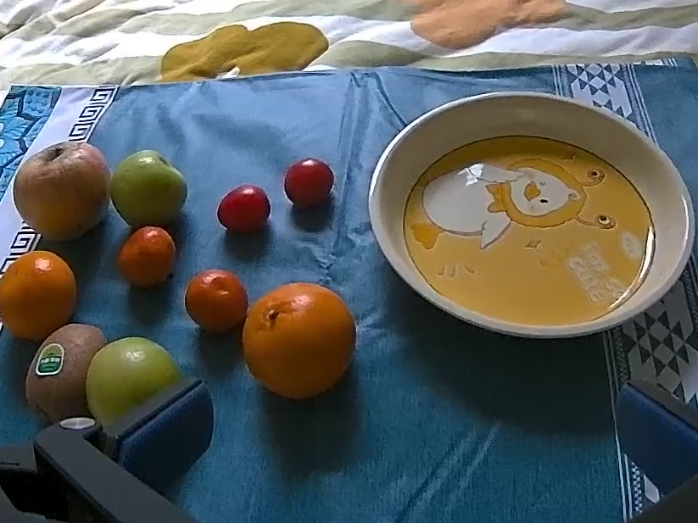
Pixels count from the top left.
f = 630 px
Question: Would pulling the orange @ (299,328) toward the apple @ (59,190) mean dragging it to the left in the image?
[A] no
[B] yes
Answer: B

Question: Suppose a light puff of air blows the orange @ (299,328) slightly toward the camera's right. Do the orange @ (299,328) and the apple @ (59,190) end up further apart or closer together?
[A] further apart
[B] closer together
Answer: A

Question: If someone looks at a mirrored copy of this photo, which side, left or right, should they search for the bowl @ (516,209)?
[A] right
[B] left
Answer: B

